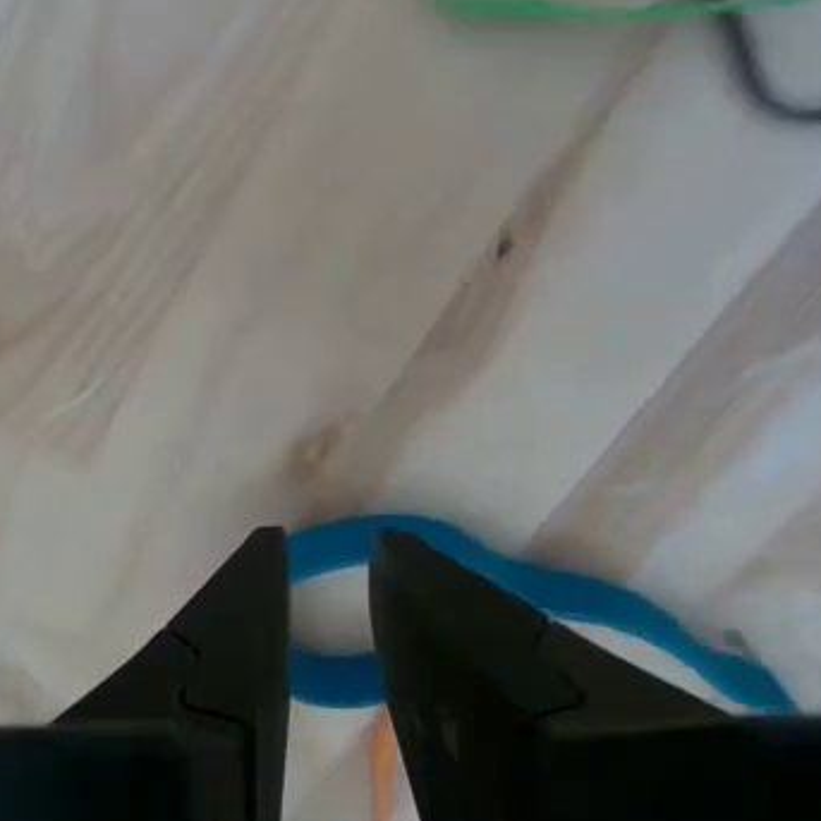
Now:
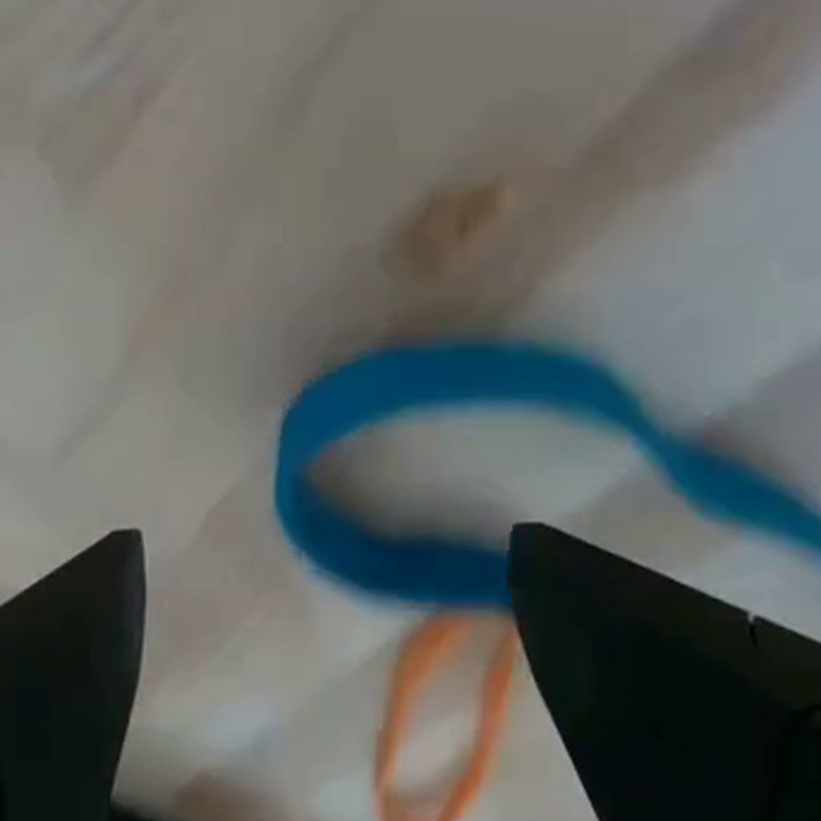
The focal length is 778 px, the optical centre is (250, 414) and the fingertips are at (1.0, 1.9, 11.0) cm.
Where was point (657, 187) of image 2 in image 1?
[439, 407]
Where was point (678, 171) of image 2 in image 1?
[449, 394]
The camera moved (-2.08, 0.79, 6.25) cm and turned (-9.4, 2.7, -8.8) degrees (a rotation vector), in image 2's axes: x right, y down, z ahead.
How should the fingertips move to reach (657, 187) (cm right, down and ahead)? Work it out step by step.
Match in image 1: (439, 407)
Lens distortion: small
Corrected for the turn = (439, 407) rotated by (9.4, -2.7, 8.8) degrees = (411, 306)
Disparity in x = 411 − 657 = -246 px
Pixels from centre = 411 − 250 = 161 px
Depth = (focal length × move right − pixels from centre × move ahead) / disparity = (778 × (-2.08) − 161 × 6.25) / (-246) = (-1618.24 − 1006.25) / (-246) = -2624.49 / (-246) = 10.7 cm
Right of the camera = (x − centre x) × depth / focal length = (657 − 250) × 10.7 / 778 = 5.6 cm
Down from the camera = (y − centre y) × depth / focal length = (187 − 414) × 10.7 / 778 = -3.1 cm
From the fingertips = (right, down, depth) − fingertips = (5.6, -3.1, 10.7) − (1.0, 1.9, 11.0) = (4.6, -5.0, -0.3) cm
Between the fingers? no
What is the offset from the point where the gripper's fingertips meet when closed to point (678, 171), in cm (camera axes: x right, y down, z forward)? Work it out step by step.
Match in image 1: (449, 394)
Lens distortion: small
Corrected for the turn = (449, 394) rotated by (9.4, -2.7, 8.8) degrees = (424, 294)
Disparity in x = 424 − 678 = -254 px
Pixels from centre = 424 − 250 = 174 px
Depth = (focal length × move right − pixels from centre × move ahead) / disparity = (778 × (-2.08) − 174 × 6.25) / (-254) = (-1618.24 − 1087.5) / (-254) = -2705.74 / (-254) = 10.7 cm
Right of the camera = (x − centre x) × depth / focal length = (678 − 250) × 10.7 / 778 = 5.9 cm
Down from the camera = (y − centre y) × depth / focal length = (171 − 414) × 10.7 / 778 = -3.3 cm
From the fingertips = (right, down, depth) − fingertips = (5.9, -3.3, 10.7) − (1.0, 1.9, 11.0) = (4.9, -5.2, -0.3) cm
Between the fingers? no
